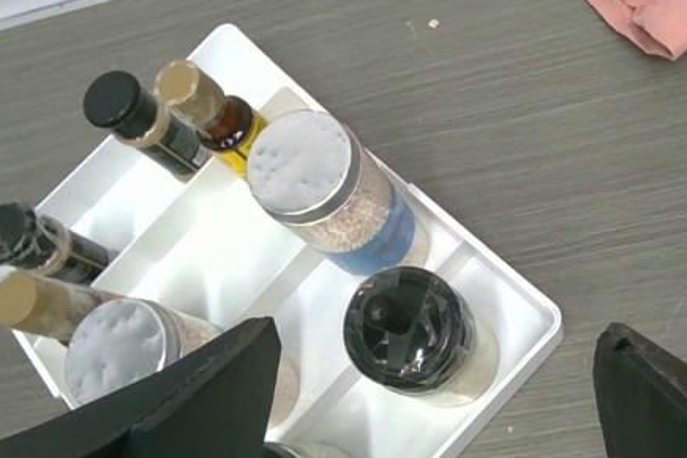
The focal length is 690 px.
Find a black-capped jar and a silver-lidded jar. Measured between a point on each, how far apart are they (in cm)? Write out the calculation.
Black-capped jar: pixel (26, 240), depth ~ 42.1 cm
Silver-lidded jar: pixel (324, 190), depth ~ 32.8 cm
Offset across the image ~ 20.3 cm
Depth offset = 42.1 - 32.8 = 9.3 cm
Total distance = sqrt(offset across the image**2 + depth offset**2) = sqrt(20.3**2 + 9.3**2) = 22.3 cm
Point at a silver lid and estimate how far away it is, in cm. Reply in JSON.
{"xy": [123, 343], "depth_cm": 32.7}
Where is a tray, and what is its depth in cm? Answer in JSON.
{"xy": [174, 221], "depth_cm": 50.4}
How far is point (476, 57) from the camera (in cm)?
50.5
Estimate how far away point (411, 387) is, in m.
0.34
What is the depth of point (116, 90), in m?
0.44
